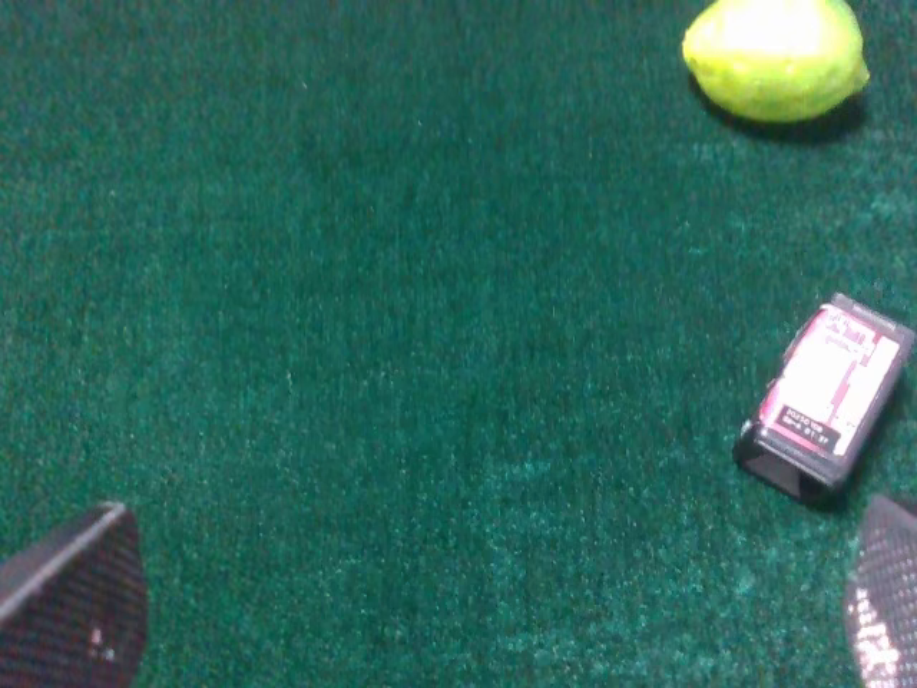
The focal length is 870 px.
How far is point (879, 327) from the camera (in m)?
0.370
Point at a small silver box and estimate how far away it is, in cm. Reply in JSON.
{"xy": [826, 397], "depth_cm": 36.1}
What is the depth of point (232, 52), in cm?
45.8
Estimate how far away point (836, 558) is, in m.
0.114
